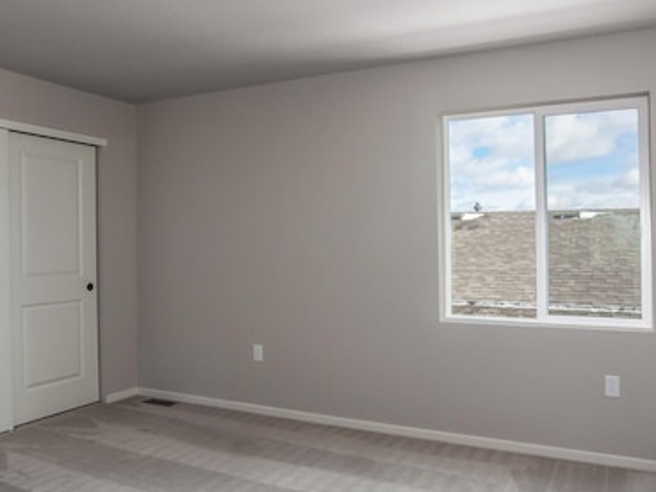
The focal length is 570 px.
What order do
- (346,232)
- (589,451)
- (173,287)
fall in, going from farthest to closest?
(173,287), (346,232), (589,451)

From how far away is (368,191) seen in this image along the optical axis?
4009 mm

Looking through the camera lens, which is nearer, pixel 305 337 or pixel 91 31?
pixel 91 31

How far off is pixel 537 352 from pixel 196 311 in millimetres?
2710

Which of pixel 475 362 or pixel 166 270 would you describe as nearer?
pixel 475 362

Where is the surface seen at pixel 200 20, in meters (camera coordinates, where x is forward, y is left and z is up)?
(3.22, 0.68, 1.21)

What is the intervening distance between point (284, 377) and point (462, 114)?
2.28 meters

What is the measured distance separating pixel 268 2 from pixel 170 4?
496mm

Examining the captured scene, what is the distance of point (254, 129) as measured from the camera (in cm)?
449

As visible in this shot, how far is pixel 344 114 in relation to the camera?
161 inches

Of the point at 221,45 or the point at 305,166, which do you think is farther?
the point at 305,166

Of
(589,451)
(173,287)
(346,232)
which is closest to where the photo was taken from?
(589,451)

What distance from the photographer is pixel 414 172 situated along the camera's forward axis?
12.6ft

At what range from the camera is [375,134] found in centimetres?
398

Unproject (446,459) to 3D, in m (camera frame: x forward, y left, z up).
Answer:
(3.36, -0.72, -1.29)

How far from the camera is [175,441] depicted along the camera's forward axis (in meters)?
3.78

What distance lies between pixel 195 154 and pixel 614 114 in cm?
310

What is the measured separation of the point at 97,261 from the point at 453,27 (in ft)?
10.8

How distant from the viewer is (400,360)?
3.86 meters

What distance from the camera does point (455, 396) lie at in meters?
3.66

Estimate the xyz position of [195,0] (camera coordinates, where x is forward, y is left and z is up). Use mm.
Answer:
(2971, 657, 1211)

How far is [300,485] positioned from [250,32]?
2.56 metres

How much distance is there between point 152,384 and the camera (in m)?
4.98
